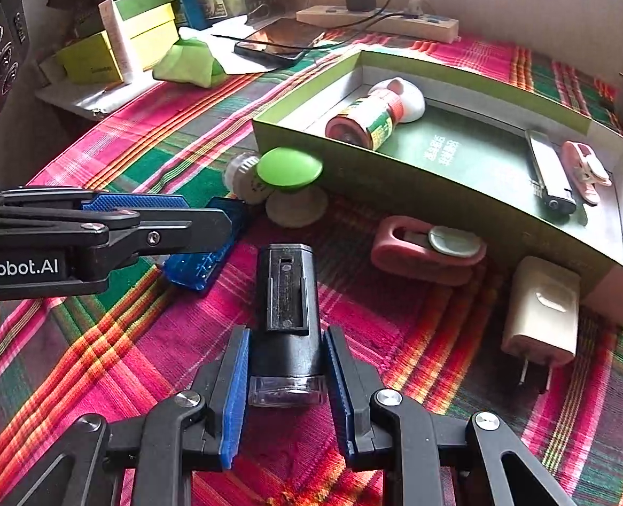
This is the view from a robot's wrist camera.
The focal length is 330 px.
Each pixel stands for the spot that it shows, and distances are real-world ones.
How long would a straight line from the spot at column 200, row 461 to the spot at column 21, row 138 be?
118.7 centimeters
Estimate the distance between the camera and the spot at column 487, row 70.
29.6 centimeters
How far does the spot at column 410, row 228 lie from the point of view of this shot?
13.8 centimeters
How much distance separates the camera from the spot at column 289, row 184?
14.8 centimeters
